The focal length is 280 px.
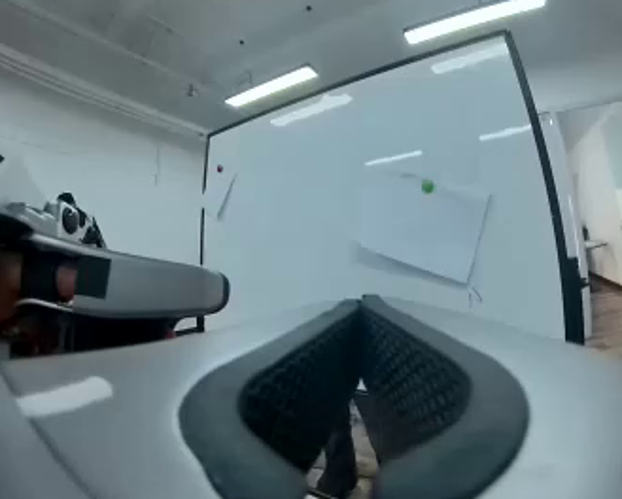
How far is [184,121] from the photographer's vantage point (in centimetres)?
376.9

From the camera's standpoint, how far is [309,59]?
3111 millimetres

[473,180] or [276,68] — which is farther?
[276,68]

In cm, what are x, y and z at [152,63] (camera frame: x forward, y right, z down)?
(276.0, -200.0, -202.9)

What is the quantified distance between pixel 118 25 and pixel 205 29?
1.081m

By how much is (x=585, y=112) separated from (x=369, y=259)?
448.1cm

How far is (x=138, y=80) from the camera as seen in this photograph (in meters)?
2.986

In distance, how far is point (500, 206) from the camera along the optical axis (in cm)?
52.4

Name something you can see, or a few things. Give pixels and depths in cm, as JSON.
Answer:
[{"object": "paper", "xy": [424, 227], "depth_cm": 62.7}]

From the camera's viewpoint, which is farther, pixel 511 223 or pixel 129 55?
pixel 129 55

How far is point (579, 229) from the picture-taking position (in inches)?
110.60

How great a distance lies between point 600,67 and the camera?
2.150 m

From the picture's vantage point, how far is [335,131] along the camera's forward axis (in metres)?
0.756

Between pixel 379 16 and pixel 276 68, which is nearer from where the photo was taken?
pixel 379 16

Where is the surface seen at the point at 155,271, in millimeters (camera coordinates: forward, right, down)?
(139, -75, 13)

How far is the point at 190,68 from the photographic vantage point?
128.64 inches

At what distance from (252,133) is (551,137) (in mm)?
4068

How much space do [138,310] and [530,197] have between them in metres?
0.648
